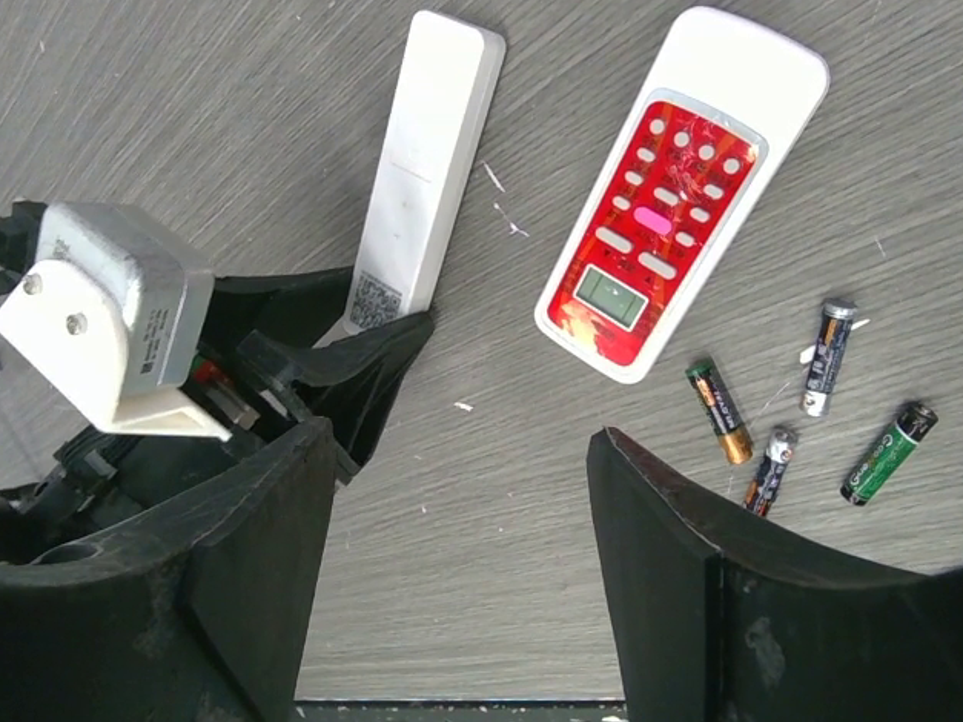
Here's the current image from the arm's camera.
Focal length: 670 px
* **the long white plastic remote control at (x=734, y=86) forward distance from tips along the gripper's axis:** 123 mm
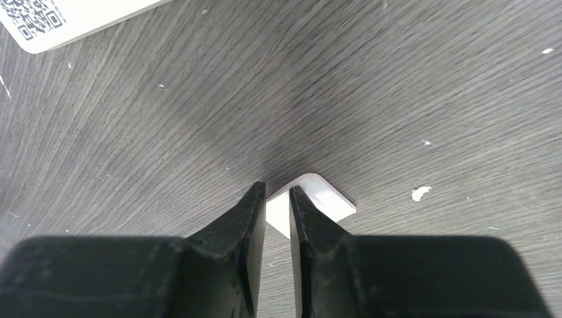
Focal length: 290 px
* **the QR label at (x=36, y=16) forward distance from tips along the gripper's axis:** 29 mm
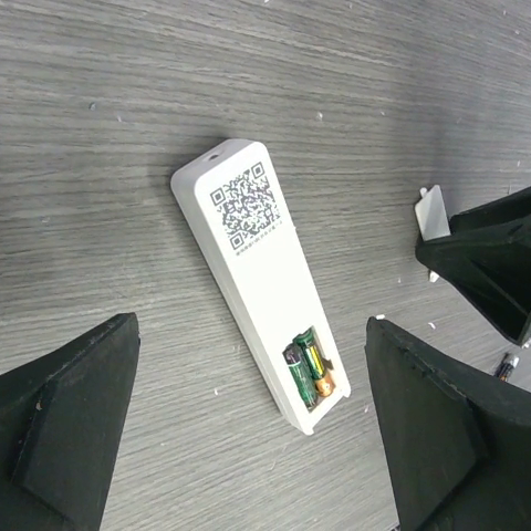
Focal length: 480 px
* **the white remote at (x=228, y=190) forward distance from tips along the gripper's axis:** 52 mm
